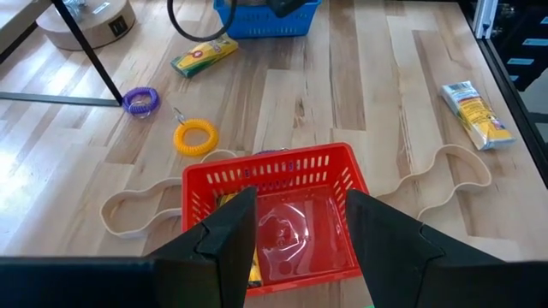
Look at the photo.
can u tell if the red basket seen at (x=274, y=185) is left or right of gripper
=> left
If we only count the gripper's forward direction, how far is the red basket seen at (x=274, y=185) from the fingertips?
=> 15.8cm
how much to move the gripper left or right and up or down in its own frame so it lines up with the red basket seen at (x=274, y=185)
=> left by 1.2cm, down by 6.8cm
